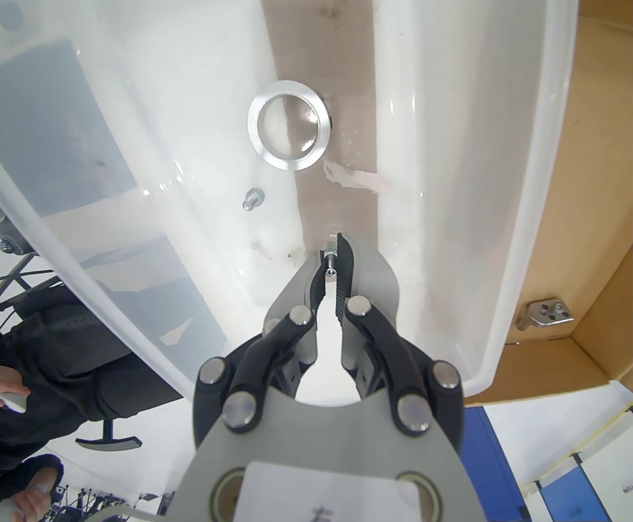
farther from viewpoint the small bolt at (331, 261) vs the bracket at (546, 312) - the bracket
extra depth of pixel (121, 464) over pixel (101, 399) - 1886 millimeters
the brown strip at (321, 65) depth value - 135 millimeters
